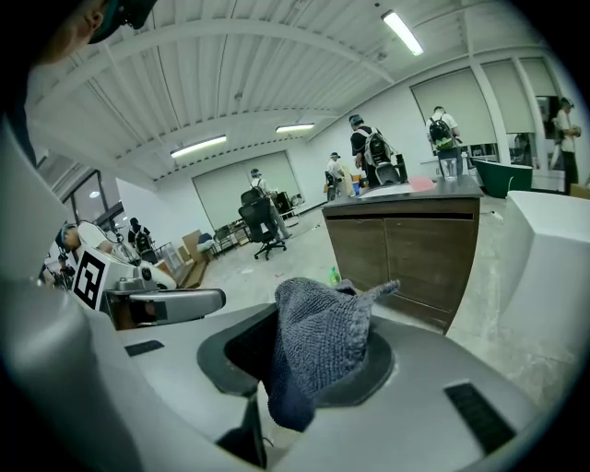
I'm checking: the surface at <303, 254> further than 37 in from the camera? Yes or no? yes
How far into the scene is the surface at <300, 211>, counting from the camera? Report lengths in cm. about 521.3 cm
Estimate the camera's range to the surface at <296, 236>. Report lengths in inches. about 118.2 in
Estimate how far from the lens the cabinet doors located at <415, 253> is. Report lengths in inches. about 19.9 in
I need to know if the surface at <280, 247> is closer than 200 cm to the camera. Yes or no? no
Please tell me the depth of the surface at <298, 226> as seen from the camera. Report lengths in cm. about 373.6 cm
